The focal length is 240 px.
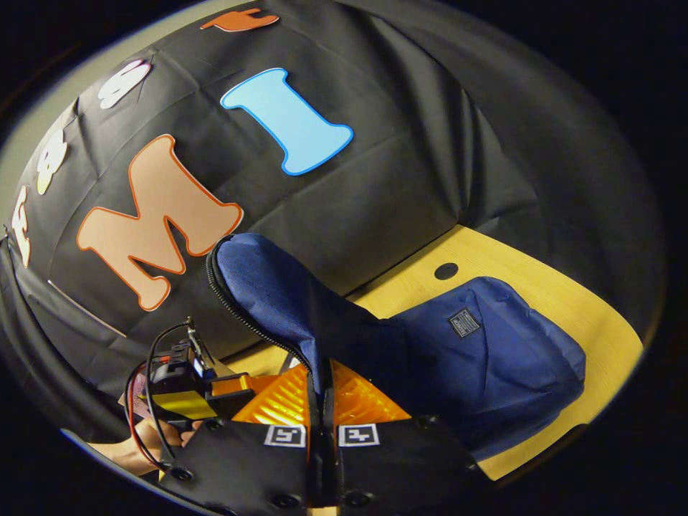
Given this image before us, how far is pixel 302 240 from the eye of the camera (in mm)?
451

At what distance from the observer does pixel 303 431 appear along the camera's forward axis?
0.06 metres

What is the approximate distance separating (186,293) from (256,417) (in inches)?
19.37

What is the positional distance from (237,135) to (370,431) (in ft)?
1.64

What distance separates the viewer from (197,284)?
17.26 inches

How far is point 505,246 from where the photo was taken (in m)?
0.41

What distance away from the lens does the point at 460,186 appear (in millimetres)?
486

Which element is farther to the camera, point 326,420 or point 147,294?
point 147,294

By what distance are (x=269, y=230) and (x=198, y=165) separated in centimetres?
21.6

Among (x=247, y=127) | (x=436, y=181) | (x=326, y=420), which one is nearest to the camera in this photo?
(x=326, y=420)

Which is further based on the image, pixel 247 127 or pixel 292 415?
pixel 247 127

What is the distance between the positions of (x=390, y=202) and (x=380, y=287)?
8.66 inches

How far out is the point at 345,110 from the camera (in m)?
0.37

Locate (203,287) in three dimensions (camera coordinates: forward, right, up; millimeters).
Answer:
(447, -318, -74)

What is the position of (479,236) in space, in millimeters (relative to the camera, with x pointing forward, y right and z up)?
(479, 326, 61)

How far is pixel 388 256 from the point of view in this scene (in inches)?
20.30

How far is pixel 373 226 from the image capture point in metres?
0.47
